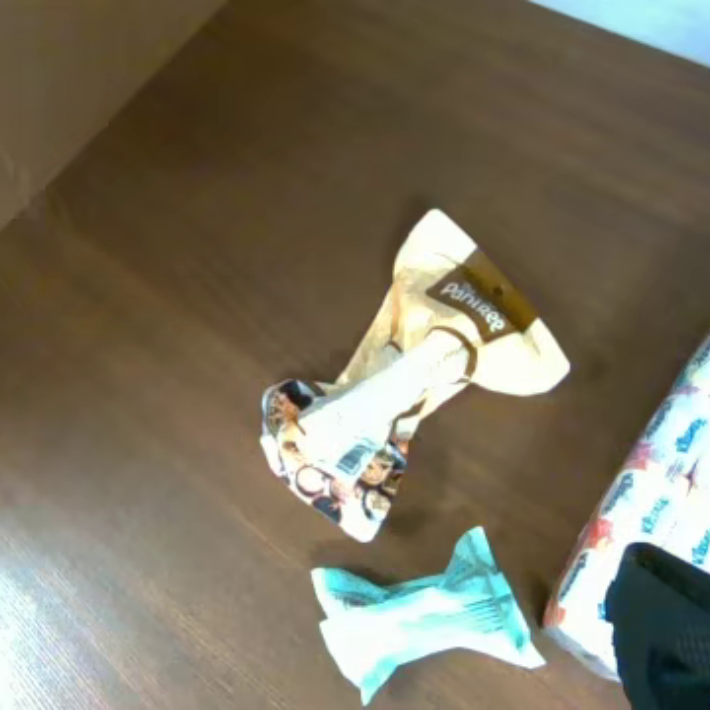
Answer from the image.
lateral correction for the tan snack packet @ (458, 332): Right
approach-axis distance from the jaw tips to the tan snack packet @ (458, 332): 32.4 centimeters
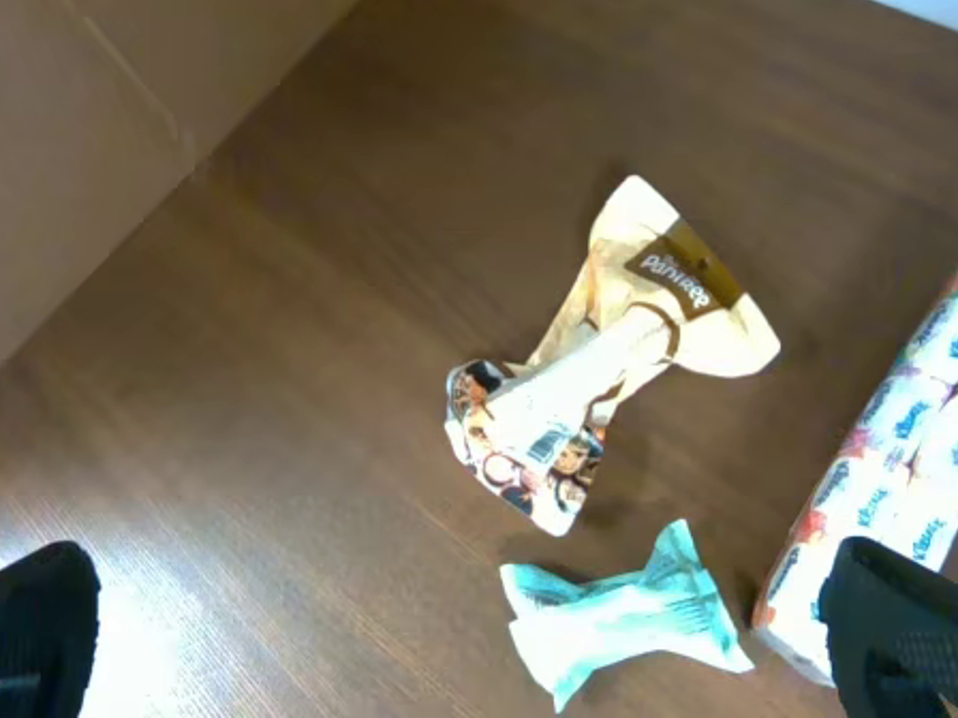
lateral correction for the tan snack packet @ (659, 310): Right
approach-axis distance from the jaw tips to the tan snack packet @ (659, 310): 32.3 centimeters
